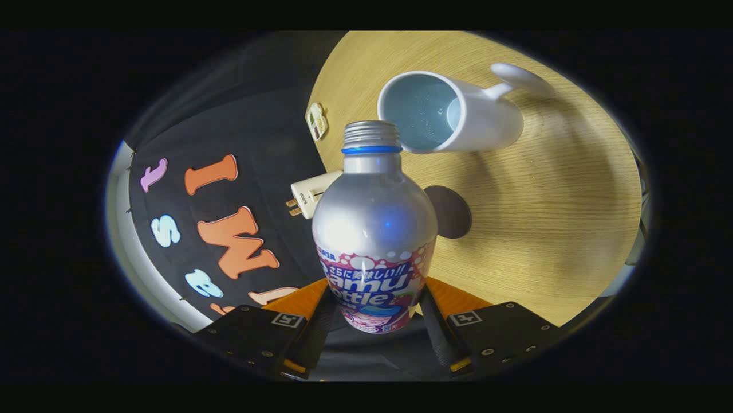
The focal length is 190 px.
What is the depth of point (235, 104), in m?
0.437
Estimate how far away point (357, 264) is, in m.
0.083
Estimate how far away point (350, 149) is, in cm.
8.5
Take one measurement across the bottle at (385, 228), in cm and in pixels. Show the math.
Actual size ≈ 6.2 cm
Edge pixels: (314, 212), (435, 240)
Size in the image = sqrt((435 - 314)^2 + (240 - 212)^2) = 124 px
